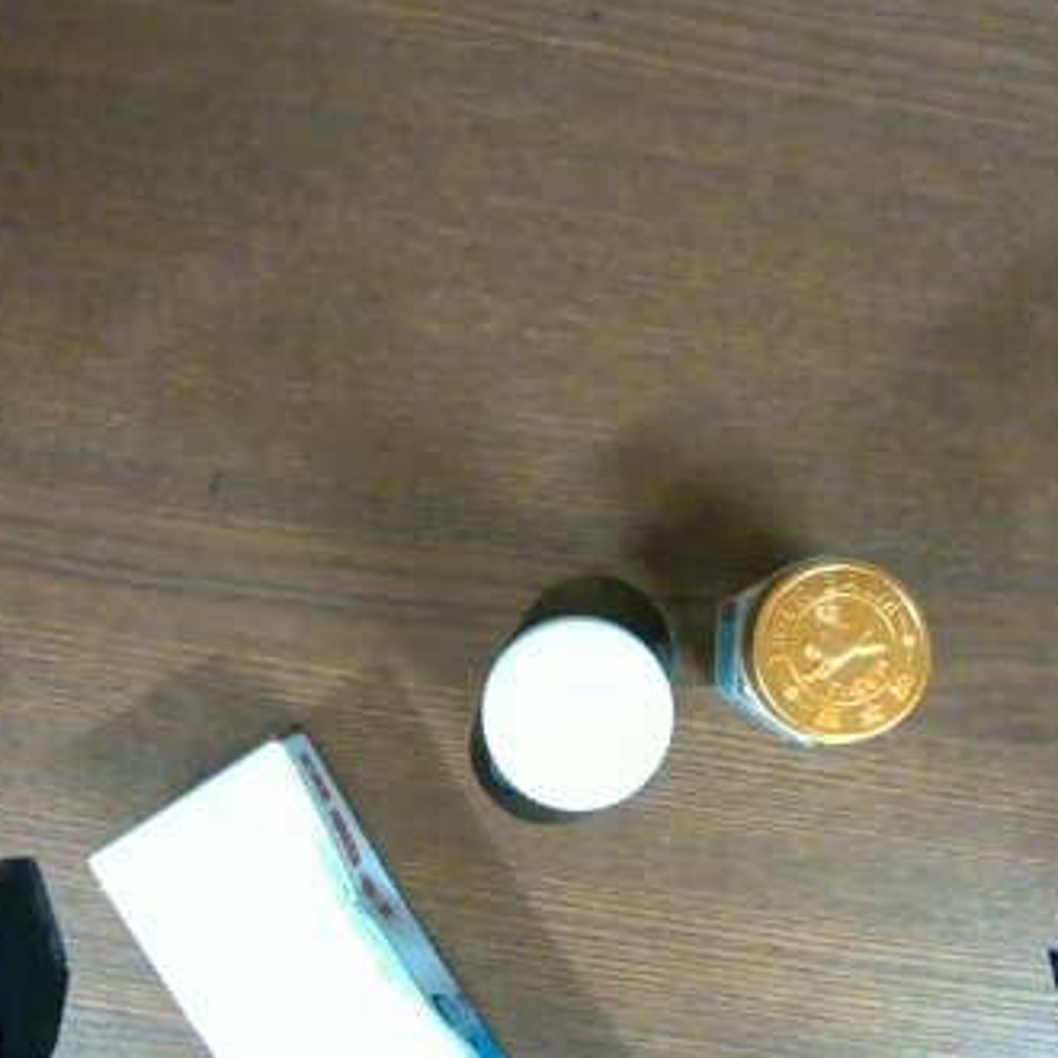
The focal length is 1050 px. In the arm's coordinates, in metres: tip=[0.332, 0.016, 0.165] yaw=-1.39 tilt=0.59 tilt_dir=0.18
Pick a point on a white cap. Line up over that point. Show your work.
White cap: pixel (578, 690)
Spot straight below the gripper: (564, 818)
Offset right in the picture ≈ 0.003 m
Offset up in the picture ≈ 0.020 m
Picture right, in the arm's axes = (cos(yaw), sin(yaw)) = (cos(-1.39), sin(-1.39)) = (0.180, -0.984)
Picture up, in the arm's axes = (-sin(yaw), cos(yaw)) = (0.984, 0.180)
Move = offset right × picture right + offset up × picture up = 0.003 × (0.180, -0.984) + 0.020 × (0.984, 0.180) = (0.020, 0.001) m
New position = tip + move = (0.332, 0.016) + (0.020, 0.001) = (0.352, 0.017) m
Distance to move = √(0.020² + 0.001²) = 0.02002 m
Already lined up (within 0.02 m)? 0.02002 ≥ 0.02, so no
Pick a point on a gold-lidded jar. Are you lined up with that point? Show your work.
Gold-lidded jar: pixel (819, 633)
Spot straight below the gripper: (564, 818)
Offset right in the picture ≈ 0.054 m
Offset up in the picture ≈ 0.033 m
Picture right, in the arm's axes = (cos(yaw), sin(yaw)) = (cos(-1.39), sin(-1.39)) = (0.180, -0.984)
Picture up, in the arm's axes = (-sin(yaw), cos(yaw)) = (0.984, 0.180)
Move = offset right × picture right + offset up × picture up = 0.054 × (0.180, -0.984) + 0.033 × (0.984, 0.180) = (0.042, -0.047) m
New position = tip + move = (0.332, 0.016) + (0.042, -0.047) = (0.374, -0.031) m
Distance to move = √(0.042² + (-0.047)²) = 0.063 m
Lined up (within 0.02 m)? 0.063 ≥ 0.02, so no
